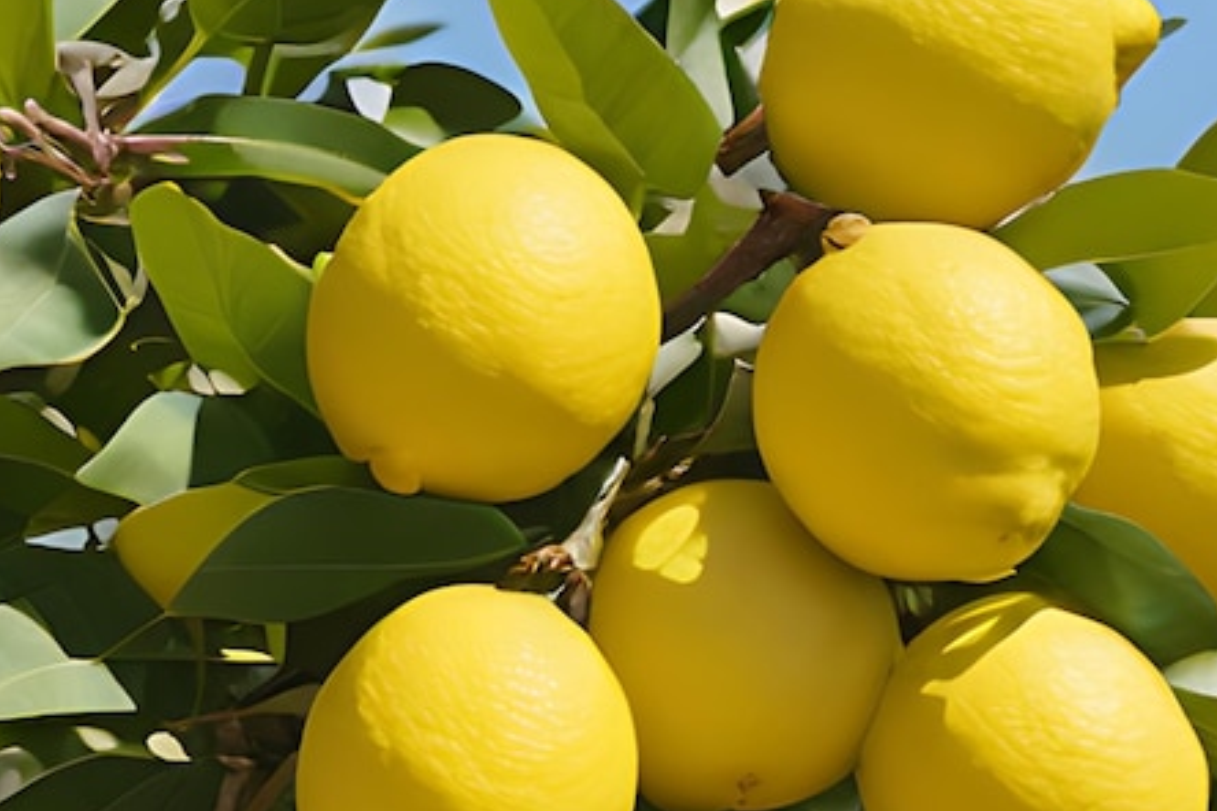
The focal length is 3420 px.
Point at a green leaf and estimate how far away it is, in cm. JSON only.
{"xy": [341, 552], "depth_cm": 65.4}
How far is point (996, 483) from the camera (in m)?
0.63
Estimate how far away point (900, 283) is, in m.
0.64
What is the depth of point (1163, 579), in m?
0.66
